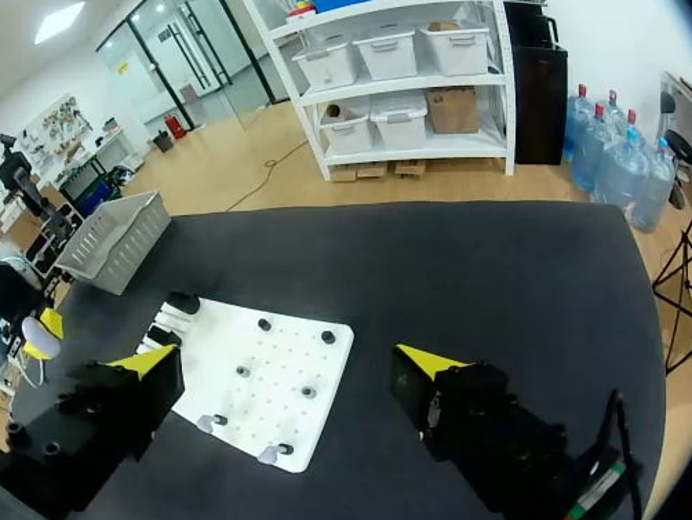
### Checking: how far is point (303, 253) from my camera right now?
About 38.8 centimetres

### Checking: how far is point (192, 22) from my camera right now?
About 191.7 centimetres

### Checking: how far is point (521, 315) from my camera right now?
About 25.4 centimetres

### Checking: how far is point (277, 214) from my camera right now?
About 46.2 centimetres

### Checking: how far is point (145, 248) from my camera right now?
About 49.8 centimetres

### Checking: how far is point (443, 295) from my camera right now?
About 29.5 centimetres

